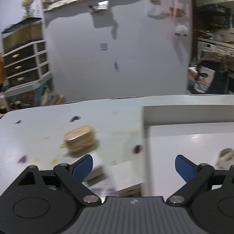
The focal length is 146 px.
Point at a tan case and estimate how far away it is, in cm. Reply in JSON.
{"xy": [79, 141], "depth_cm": 28.0}
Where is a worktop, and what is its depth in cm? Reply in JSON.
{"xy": [36, 136], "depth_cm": 33.5}
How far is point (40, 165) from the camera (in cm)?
25.6
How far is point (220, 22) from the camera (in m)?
2.03
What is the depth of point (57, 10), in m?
0.71
